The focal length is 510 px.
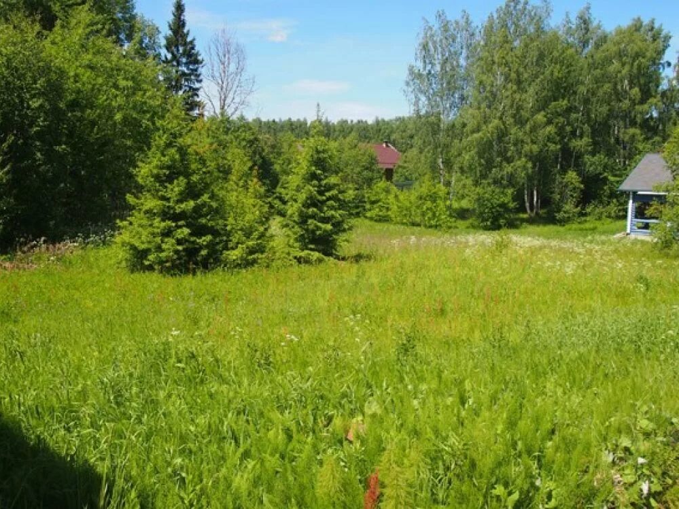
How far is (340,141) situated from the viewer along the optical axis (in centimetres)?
5566

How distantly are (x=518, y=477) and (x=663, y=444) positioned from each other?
3.39 ft

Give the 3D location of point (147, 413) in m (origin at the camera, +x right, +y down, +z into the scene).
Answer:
(-1.48, 1.22, 3.90)

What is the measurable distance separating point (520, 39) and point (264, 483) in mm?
42144

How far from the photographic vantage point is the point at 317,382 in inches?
168

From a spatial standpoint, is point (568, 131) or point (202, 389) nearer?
point (202, 389)

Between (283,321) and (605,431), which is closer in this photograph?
(605,431)

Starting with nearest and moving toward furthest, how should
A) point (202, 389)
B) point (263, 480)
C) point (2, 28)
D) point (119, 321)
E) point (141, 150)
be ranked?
point (263, 480) → point (202, 389) → point (119, 321) → point (2, 28) → point (141, 150)

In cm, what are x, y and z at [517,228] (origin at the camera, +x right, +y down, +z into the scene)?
(1345, -195, 3845)

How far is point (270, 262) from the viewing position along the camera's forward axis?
43.6ft

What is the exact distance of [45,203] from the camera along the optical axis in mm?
16899

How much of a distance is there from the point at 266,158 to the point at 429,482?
42.0m

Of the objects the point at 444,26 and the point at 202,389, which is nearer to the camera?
the point at 202,389

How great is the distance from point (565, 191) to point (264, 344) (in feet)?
132

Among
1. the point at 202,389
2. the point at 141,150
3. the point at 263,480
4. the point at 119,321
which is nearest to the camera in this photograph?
the point at 263,480

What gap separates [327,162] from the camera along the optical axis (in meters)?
13.9

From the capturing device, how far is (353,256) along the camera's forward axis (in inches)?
595

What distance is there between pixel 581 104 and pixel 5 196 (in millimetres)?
41493

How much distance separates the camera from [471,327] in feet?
22.6

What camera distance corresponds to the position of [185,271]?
12.5m

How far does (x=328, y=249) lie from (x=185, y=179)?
4184 mm

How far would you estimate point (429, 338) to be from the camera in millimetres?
6274

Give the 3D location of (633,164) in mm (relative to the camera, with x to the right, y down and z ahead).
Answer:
(23940, -7318, 41518)
